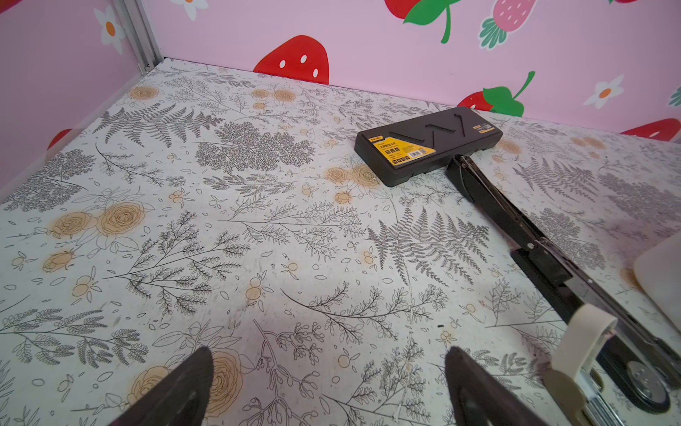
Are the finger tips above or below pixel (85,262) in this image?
below
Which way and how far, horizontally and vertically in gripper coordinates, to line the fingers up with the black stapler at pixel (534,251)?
8.9 inches right, 2.1 inches down
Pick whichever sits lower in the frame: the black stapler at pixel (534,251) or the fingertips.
the fingertips
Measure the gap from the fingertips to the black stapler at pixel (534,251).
10.9 inches
